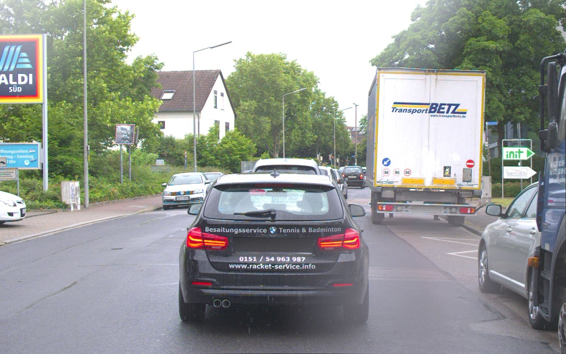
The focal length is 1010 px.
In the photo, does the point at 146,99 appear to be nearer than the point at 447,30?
No

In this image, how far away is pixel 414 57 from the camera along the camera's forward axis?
5909cm

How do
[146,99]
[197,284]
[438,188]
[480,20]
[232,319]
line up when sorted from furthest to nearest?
[146,99]
[480,20]
[438,188]
[232,319]
[197,284]

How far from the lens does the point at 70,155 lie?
138 ft

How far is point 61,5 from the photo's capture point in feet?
154

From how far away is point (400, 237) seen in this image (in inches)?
857

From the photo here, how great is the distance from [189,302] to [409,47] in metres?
49.6

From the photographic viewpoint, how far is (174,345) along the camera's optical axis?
336 inches

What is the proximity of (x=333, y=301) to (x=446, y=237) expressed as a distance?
13.9 m

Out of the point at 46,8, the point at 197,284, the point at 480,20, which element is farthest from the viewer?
the point at 480,20

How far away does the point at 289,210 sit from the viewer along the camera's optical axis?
927cm

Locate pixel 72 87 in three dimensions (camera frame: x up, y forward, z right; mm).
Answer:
(3915, 46383, -9562)

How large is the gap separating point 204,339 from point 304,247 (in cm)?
115

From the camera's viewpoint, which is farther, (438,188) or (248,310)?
(438,188)

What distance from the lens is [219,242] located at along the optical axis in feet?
28.5

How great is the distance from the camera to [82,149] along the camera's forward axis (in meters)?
42.9

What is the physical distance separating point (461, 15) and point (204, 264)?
51351mm

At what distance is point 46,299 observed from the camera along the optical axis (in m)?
11.8

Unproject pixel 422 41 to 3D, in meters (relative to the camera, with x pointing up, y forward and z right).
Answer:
(6.87, 52.97, 7.43)

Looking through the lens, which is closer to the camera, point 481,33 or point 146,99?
point 481,33

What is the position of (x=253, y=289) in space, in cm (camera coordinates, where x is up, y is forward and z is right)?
(-97, 856, -23)

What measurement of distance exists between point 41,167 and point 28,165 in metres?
0.47

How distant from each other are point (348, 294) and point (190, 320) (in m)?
1.48
